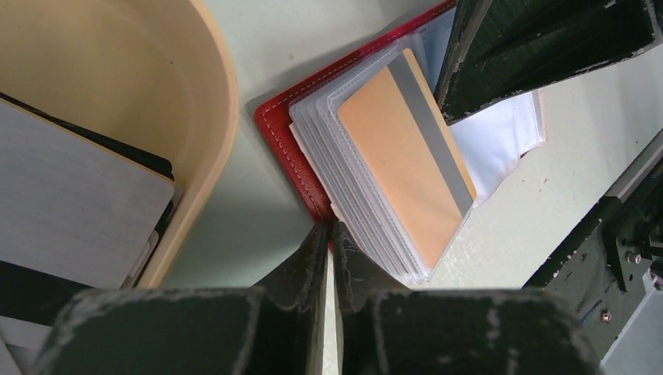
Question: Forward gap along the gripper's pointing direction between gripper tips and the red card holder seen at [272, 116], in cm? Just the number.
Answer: 2.4

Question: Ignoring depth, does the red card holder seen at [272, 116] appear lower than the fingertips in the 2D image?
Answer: no

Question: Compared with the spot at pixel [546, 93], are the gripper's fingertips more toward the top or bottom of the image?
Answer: bottom

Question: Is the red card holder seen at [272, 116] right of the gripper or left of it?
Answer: left

